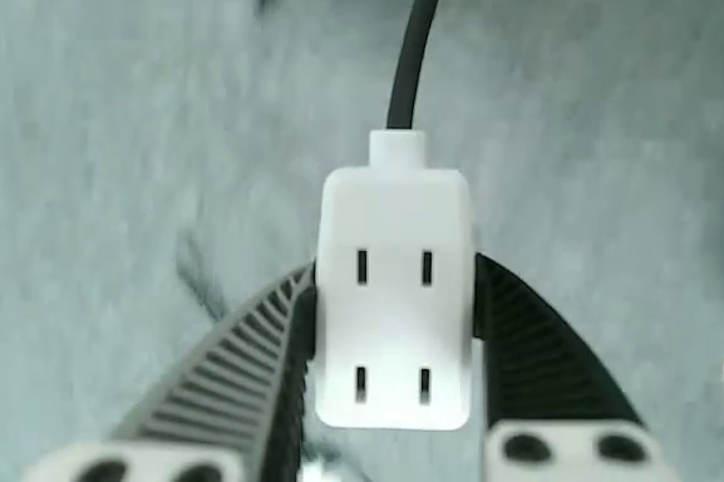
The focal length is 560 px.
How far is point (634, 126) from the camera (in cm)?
21.9
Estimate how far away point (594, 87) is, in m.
0.218
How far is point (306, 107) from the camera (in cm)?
24.5
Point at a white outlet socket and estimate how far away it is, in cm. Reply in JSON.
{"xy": [395, 300], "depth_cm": 11.6}
